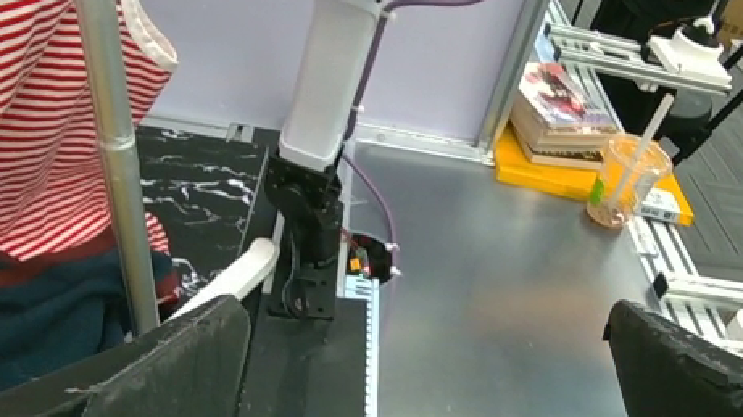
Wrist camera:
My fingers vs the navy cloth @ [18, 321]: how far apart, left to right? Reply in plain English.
From here, 29.8 cm left.
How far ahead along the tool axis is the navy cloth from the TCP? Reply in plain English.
15.0 cm ahead.
